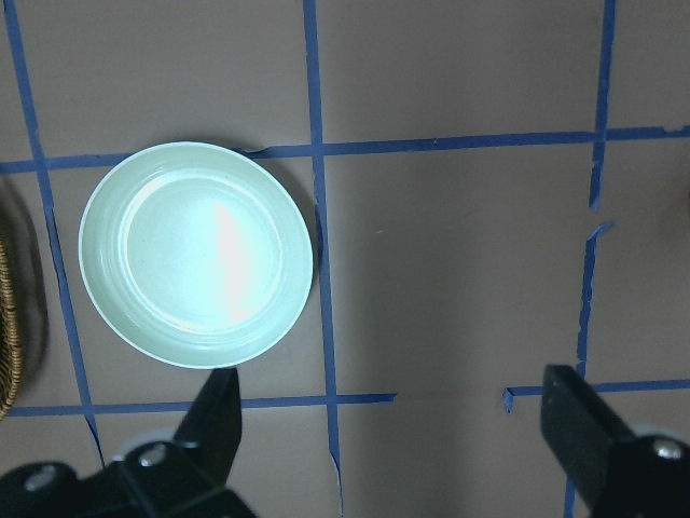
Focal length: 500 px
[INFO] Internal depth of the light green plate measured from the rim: 0.018 metres
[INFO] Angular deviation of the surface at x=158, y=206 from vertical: 86°
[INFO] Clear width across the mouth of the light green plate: 0.187 metres
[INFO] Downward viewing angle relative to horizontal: 75°
